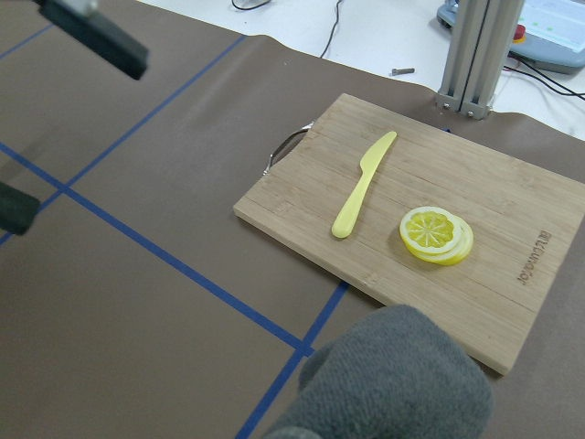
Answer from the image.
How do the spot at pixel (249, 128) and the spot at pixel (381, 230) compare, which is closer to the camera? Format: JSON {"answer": "spot at pixel (381, 230)"}
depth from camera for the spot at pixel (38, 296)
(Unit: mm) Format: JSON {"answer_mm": 483}
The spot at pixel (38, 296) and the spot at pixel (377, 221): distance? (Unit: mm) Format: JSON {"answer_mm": 394}
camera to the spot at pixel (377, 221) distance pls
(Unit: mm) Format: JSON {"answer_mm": 467}
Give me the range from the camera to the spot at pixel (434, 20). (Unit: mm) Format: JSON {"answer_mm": 886}
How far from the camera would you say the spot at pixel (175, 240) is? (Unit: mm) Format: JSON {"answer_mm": 506}
